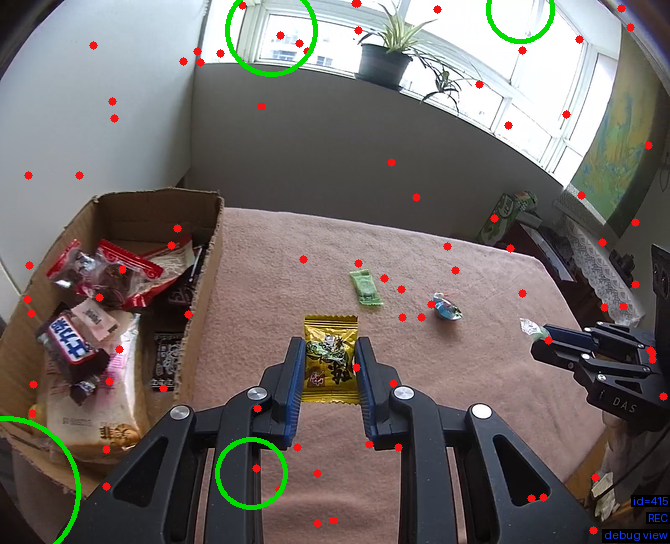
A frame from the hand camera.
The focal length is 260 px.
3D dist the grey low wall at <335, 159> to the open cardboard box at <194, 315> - 0.666m
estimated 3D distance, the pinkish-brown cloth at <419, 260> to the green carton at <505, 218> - 0.777m
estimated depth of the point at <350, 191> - 0.771m
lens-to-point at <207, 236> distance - 0.247m
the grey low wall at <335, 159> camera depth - 0.689m
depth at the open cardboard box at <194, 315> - 0.139m
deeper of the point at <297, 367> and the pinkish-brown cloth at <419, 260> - the pinkish-brown cloth at <419, 260>
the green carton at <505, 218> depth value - 0.819m
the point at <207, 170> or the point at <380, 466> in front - the point at <380, 466>
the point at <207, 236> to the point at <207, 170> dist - 0.540m
